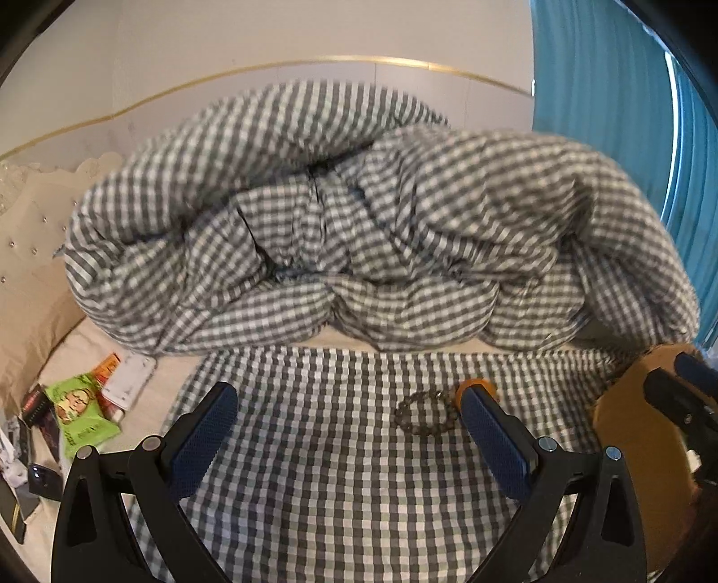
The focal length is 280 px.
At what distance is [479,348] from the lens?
412 millimetres

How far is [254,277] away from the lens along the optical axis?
0.42 metres

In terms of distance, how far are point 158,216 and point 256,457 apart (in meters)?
0.30

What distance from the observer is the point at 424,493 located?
24.0 cm

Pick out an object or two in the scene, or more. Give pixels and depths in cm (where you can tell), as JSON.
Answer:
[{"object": "bracelet", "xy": [424, 413]}, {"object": "bunched checked duvet", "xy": [359, 233], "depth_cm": 36.0}, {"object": "green packet", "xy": [80, 413]}, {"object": "orange", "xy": [491, 389]}, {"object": "pillow", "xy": [31, 305]}, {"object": "white pack", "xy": [130, 381], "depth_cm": 32.1}]

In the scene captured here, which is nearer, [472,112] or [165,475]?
[165,475]

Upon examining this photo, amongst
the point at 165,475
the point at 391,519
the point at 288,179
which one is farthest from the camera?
the point at 288,179

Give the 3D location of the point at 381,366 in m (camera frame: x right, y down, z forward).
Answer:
(0.046, 0.084, 0.388)

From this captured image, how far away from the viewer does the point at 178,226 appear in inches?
12.37

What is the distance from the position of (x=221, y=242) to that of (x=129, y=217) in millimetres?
136

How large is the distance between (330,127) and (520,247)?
292 millimetres

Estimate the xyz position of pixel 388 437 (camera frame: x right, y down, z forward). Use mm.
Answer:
(48, 155, 302)

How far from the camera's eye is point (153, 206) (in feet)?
0.77

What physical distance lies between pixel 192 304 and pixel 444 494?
1.309 feet

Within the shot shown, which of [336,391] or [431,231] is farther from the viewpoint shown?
[336,391]

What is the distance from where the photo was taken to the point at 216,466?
25.9 centimetres

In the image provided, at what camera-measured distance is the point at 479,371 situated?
1.210 ft

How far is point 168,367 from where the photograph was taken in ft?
1.22
